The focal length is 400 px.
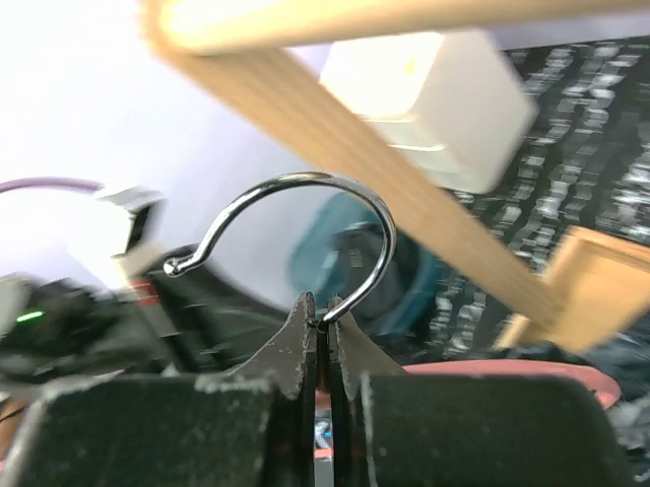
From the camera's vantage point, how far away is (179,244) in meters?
0.81

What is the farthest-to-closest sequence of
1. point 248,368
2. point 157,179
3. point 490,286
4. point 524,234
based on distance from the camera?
1. point 157,179
2. point 524,234
3. point 490,286
4. point 248,368

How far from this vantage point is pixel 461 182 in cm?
71.9

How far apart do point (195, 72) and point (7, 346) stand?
0.27 meters

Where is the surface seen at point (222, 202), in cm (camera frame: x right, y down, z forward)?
(-22.0, -9.4, 82.4)

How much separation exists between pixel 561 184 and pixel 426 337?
1.079 feet

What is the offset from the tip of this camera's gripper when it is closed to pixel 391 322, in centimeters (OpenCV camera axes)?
(10.5, 10.4, 51.0)

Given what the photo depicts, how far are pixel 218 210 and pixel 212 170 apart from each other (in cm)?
8.4

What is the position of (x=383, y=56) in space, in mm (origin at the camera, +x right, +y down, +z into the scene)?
(93, -326, 673)

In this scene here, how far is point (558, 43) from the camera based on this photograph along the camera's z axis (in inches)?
28.87

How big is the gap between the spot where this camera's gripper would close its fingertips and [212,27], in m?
0.12

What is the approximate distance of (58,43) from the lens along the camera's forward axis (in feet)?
1.97

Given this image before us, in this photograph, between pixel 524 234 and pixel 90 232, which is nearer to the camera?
pixel 90 232

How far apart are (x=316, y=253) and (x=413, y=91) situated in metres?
0.46

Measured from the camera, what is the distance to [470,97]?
24.67 inches

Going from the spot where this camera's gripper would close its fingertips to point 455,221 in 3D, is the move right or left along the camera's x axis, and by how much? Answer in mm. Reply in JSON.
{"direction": "right", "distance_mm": 114}

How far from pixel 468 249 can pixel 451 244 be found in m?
0.03

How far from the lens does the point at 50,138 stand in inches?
25.14

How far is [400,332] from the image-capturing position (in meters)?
0.68

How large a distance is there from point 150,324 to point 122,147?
497 millimetres

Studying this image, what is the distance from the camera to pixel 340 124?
0.26m

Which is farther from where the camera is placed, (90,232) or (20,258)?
(20,258)

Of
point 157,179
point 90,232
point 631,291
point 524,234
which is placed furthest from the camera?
point 157,179

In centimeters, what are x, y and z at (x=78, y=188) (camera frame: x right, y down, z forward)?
(-43.4, -10.4, 68.4)

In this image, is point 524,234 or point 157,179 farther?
point 157,179

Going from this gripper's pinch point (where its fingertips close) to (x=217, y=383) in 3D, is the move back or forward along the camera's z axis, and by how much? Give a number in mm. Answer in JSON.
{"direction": "back", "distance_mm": 115}

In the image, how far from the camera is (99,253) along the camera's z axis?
0.30 meters
